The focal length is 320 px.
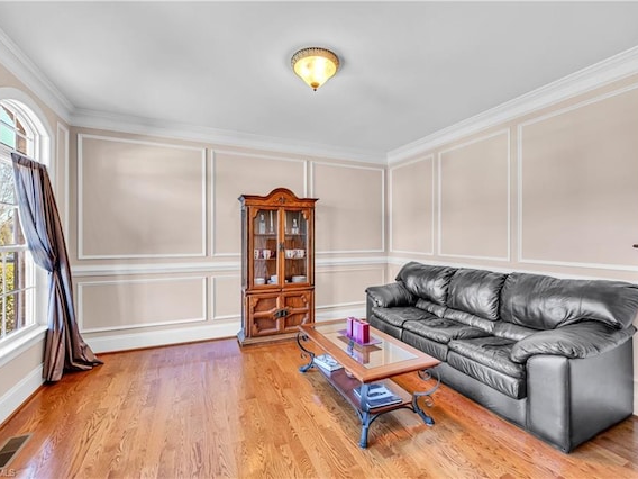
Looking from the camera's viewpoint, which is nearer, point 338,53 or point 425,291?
point 338,53

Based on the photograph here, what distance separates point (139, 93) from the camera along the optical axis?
10.1ft

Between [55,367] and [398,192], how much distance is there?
4.54 m

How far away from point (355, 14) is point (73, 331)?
11.8ft

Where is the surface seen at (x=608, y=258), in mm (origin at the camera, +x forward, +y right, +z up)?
(2481, 2319, -148)

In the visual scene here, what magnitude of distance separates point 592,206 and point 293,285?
3.11m

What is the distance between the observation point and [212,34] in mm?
2150

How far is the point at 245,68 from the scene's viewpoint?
256 centimetres

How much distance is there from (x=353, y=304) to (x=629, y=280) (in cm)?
323

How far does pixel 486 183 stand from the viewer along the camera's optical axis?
350cm

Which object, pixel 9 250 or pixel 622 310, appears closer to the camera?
pixel 622 310

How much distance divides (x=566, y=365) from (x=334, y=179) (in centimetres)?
360

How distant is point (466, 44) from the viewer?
221 centimetres

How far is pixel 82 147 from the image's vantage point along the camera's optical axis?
139 inches

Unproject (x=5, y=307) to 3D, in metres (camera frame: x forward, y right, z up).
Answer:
(2.57, -2.48, -0.54)

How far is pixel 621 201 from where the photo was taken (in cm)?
242

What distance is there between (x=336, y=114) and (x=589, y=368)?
121 inches

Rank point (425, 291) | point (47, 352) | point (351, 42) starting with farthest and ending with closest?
point (425, 291) > point (47, 352) > point (351, 42)

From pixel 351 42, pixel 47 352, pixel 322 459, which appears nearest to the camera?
pixel 322 459

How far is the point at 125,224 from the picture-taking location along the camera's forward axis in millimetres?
3702

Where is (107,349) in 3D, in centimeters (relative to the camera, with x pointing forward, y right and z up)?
(359, -235, -122)

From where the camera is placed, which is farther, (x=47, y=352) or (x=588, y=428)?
(x=47, y=352)

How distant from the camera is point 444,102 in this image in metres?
3.19
